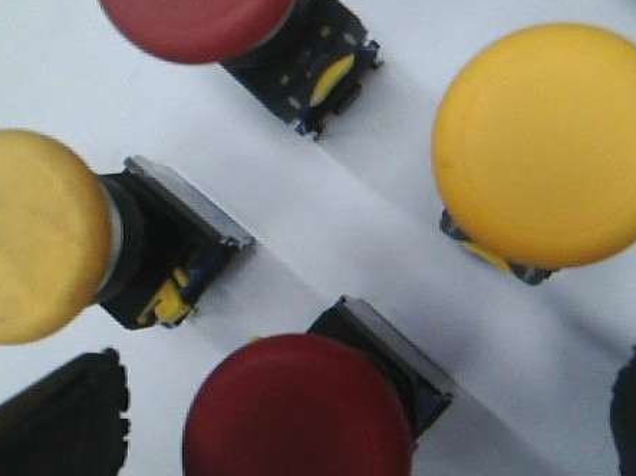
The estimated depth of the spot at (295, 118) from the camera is 16.6 centimeters.
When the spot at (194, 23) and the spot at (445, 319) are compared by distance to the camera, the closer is the spot at (194, 23).
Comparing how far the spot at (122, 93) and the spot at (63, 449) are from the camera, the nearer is the spot at (63, 449).
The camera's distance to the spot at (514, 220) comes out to 10.6 centimeters.
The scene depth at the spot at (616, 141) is 10.2 centimeters.
